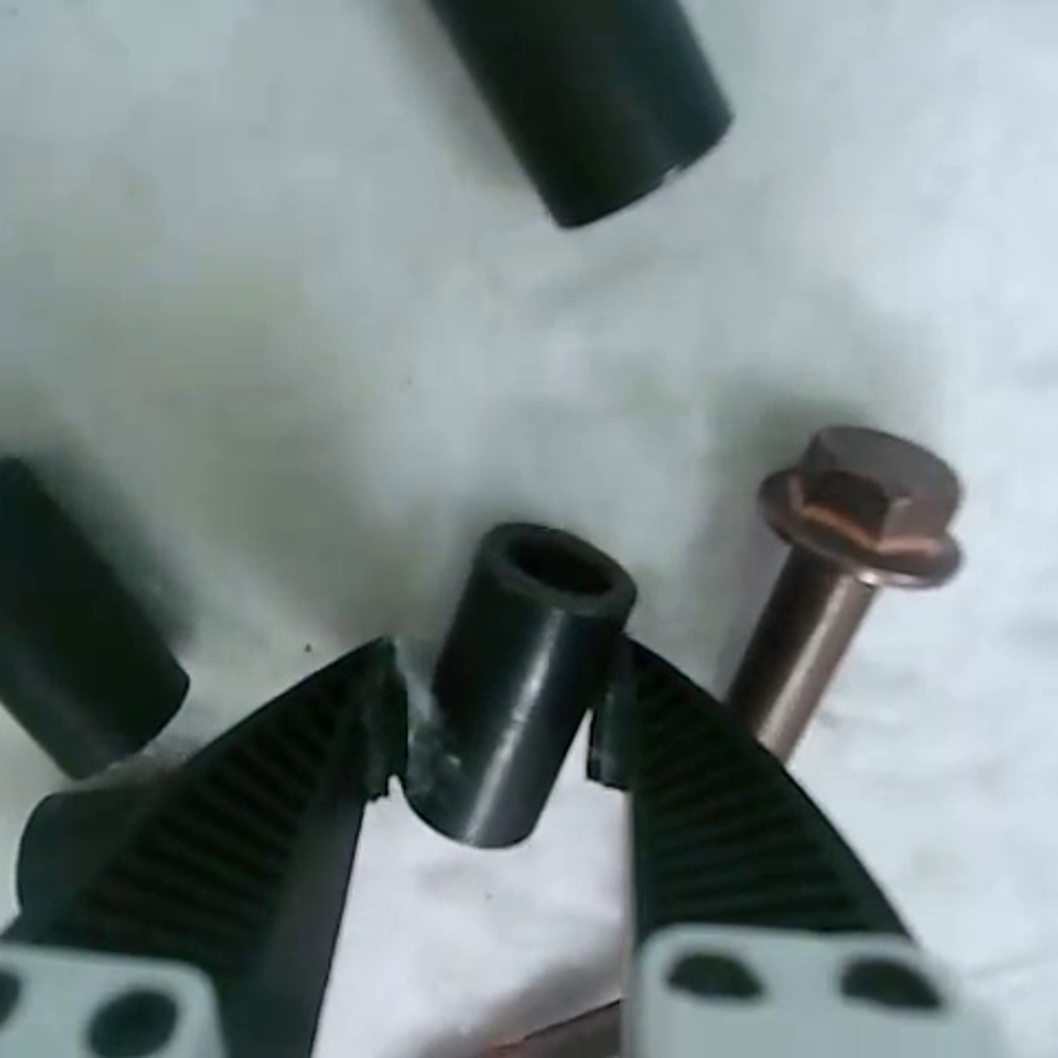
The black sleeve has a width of 1.9 cm.
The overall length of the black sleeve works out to 4.1 cm.
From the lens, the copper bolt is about 11.1 cm away.
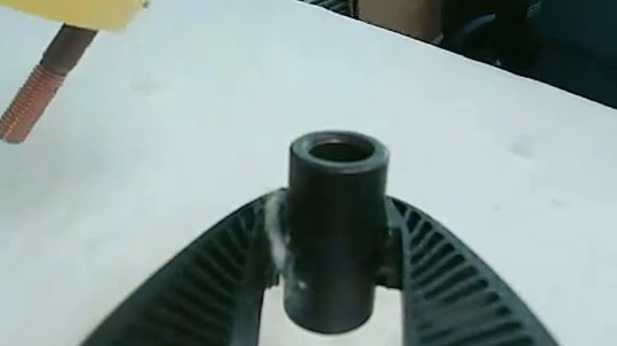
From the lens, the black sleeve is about 11.7 cm away.
